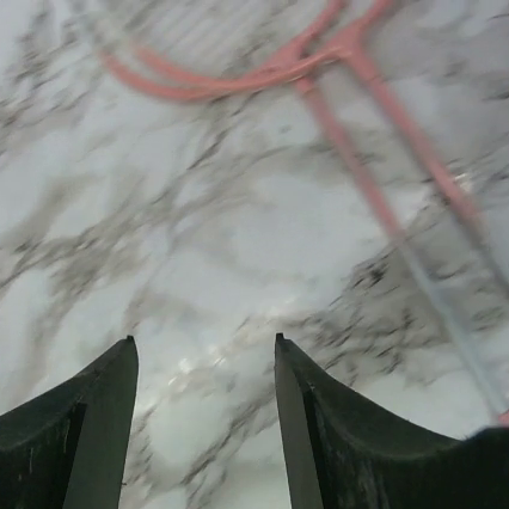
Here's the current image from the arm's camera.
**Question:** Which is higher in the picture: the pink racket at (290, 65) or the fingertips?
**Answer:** the pink racket at (290, 65)

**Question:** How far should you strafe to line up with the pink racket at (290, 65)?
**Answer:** 4.5 centimetres to the right

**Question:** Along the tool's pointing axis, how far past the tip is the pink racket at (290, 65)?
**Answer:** 18.2 centimetres

